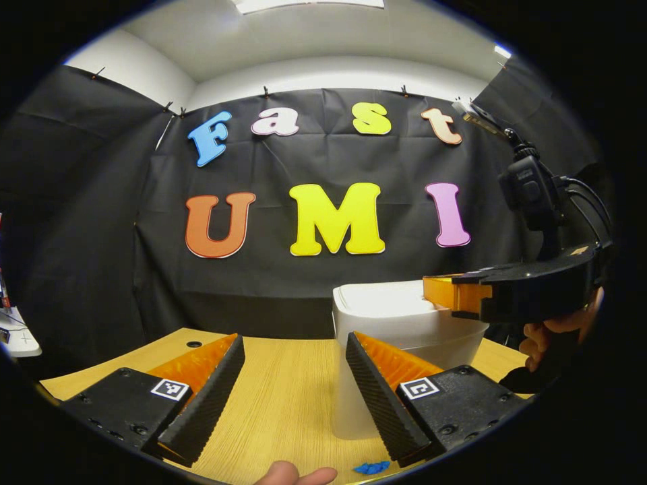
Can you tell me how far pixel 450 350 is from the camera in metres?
0.176

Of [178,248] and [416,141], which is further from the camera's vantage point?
[416,141]

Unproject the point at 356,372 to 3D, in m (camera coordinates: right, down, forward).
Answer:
(0.024, 0.095, 0.116)

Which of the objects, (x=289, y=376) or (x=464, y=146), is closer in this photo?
(x=289, y=376)

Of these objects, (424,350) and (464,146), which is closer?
(424,350)

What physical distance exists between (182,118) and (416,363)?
1395 millimetres

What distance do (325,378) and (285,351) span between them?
186 mm

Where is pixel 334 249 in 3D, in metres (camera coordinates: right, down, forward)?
(0.040, 0.029, 0.768)

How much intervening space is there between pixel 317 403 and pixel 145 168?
3.792ft

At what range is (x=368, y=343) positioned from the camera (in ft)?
0.438

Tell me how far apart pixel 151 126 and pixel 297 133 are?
2.481 feet

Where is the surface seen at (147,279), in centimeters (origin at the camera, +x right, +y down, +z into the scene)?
(-69.8, 16.8, 63.6)

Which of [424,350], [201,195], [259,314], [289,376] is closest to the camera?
[424,350]

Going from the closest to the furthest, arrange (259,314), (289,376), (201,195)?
(289,376) < (259,314) < (201,195)

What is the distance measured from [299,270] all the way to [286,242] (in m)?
0.120

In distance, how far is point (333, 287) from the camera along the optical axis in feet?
2.402

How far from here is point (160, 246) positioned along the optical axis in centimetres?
66.7

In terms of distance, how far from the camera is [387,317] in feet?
0.589

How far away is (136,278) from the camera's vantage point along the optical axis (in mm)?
610

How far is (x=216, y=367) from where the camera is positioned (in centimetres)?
8.6

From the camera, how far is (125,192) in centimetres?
57.7

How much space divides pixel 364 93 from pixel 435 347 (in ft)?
4.174

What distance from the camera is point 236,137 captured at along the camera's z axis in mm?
838
